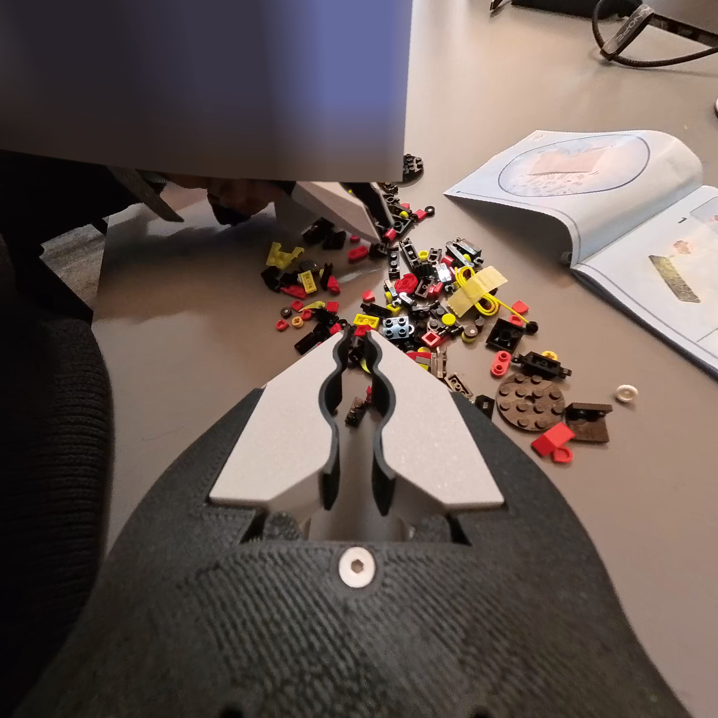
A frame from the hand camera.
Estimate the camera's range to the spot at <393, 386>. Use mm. 97 mm
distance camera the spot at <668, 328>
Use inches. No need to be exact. 6 in
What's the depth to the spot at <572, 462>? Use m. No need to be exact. 0.14 m
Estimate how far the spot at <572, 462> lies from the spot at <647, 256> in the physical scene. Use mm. 132 mm
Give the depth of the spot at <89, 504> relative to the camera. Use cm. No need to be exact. 17 cm
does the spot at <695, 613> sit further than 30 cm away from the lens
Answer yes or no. no
